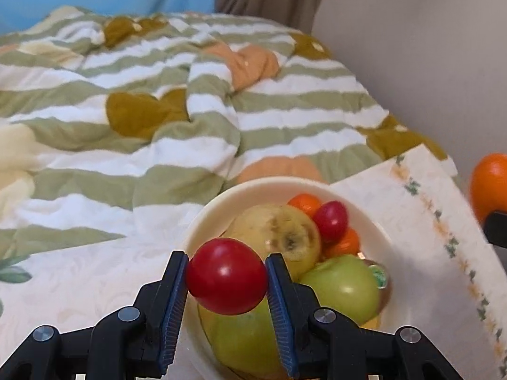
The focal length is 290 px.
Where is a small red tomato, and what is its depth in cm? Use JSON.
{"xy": [226, 275], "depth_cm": 10.4}
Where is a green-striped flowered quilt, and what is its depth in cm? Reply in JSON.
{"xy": [89, 95], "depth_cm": 54.4}
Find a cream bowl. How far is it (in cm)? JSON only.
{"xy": [204, 218], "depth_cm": 21.9}
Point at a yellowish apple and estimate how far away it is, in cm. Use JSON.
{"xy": [278, 230], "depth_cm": 18.4}
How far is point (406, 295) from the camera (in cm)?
20.4
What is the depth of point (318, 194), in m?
0.260
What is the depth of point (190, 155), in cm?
47.1
